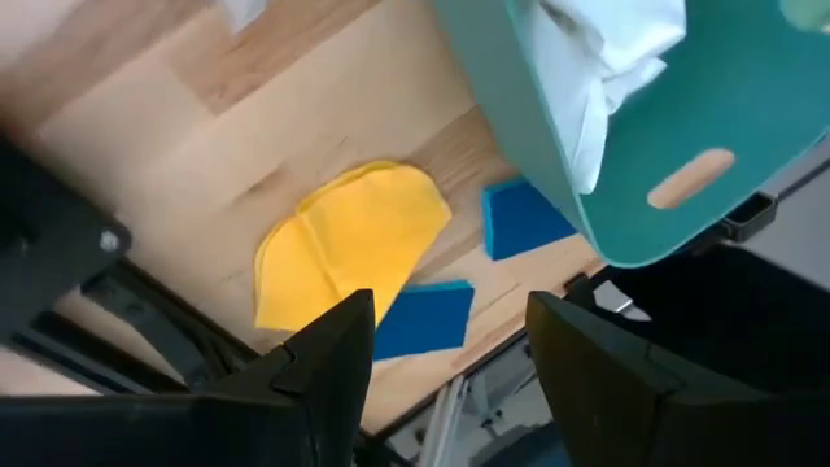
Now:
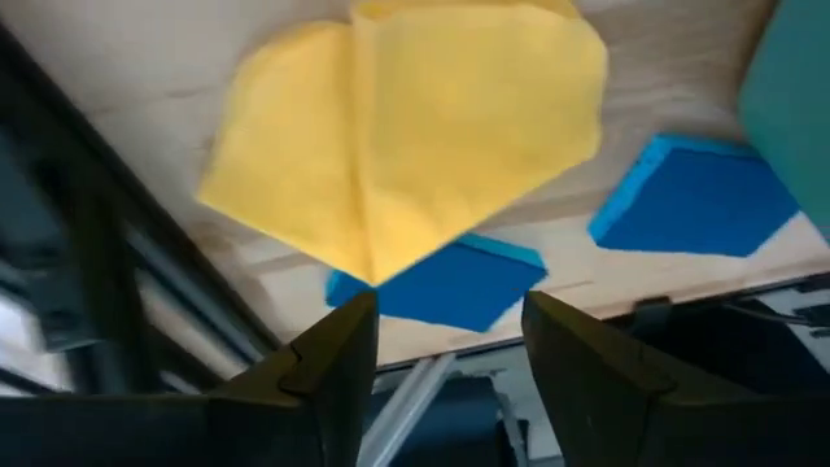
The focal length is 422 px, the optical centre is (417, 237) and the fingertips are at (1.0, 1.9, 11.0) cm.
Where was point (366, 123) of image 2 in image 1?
[322, 253]
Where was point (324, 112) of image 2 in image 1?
[301, 256]
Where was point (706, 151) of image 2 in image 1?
[511, 187]
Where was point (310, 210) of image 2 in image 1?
[314, 308]
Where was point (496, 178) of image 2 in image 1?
[402, 250]
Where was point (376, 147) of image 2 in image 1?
[333, 262]
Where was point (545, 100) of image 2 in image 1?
[406, 204]
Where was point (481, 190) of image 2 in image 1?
[398, 259]
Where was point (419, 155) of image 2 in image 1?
[356, 256]
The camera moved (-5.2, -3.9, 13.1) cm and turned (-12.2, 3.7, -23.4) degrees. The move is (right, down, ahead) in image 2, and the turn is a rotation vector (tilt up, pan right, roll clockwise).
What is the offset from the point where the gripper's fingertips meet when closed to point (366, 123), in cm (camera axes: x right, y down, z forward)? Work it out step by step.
Same point in image 1: (322, 253)
Lens distortion: small
With the camera's turn undone = (322, 253) rotated by (12.2, -3.7, 23.4) degrees = (311, 118)
Shift in x = 311 - 366 = -55 px
Pixels from centre = 311 - 417 = -106 px
Depth = (focal length · move right - pixels from centre · move ahead) / shift = (422 · (-5.2) - (-106) · 13.1) / (-55) = (-2194.4 - (-1388.6)) / (-55) = -805.8 / (-55) = 14.7 cm
Right of the camera = (x - centre x) · depth / focal length = (366 - 417) · 14.7 / 422 = -1.8 cm
Down from the camera = (y - centre y) · depth / focal length = (123 - 237) · 14.7 / 422 = -4.0 cm
Offset = (right, down, depth) - fingertips = (-1.8, -4.0, 14.7) - (1.0, 1.9, 11.0) = (-2.8, -5.9, 3.7) cm
Is that point where the fingertips would close? no
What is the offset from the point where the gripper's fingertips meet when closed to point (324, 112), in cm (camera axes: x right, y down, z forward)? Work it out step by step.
Same point in image 1: (301, 256)
Lens distortion: small
With the camera's turn undone = (301, 256) rotated by (12.2, -3.7, 23.4) degrees = (289, 111)
Shift in x = 289 - 324 = -35 px
Pixels from centre = 289 - 417 = -128 px
Depth = (focal length · move right - pixels from centre · move ahead) / shift = (422 · (-5.2) - (-128) · 13.1) / (-35) = (-2194.4 - (-1676.8)) / (-35) = -517.6 / (-35) = 14.8 cm
Right of the camera = (x - centre x) · depth / focal length = (324 - 417) · 14.8 / 422 = -3.3 cm
Down from the camera = (y - centre y) · depth / focal length = (112 - 237) · 14.8 / 422 = -4.4 cm
Offset = (right, down, depth) - fingertips = (-3.3, -4.4, 14.8) - (1.0, 1.9, 11.0) = (-4.3, -6.3, 3.8) cm
Is that point where the fingertips would close? no
